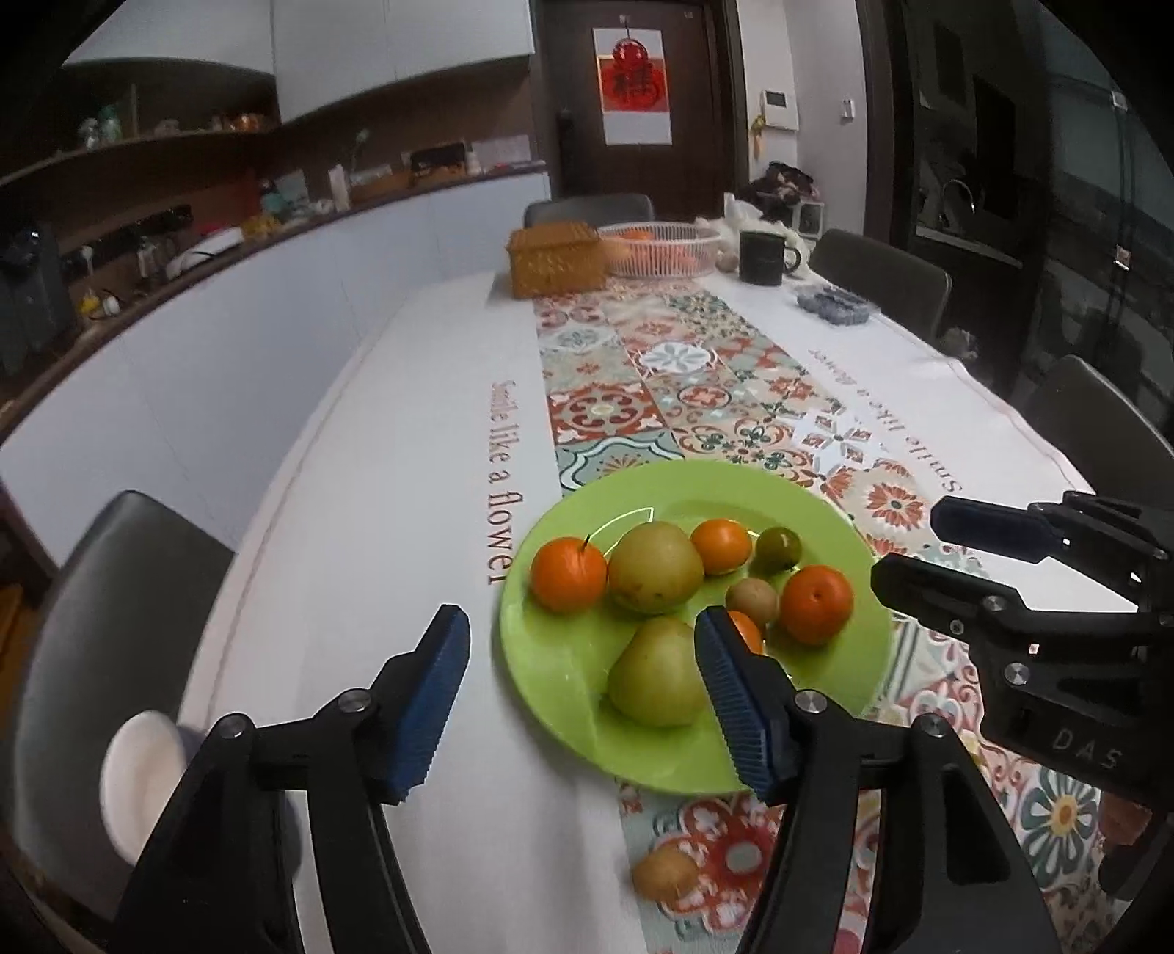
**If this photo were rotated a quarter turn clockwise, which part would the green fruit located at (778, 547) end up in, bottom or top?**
Bottom

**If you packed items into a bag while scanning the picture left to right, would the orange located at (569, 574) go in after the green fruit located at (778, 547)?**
No

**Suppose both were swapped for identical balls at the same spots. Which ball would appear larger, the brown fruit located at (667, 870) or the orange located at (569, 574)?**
The brown fruit

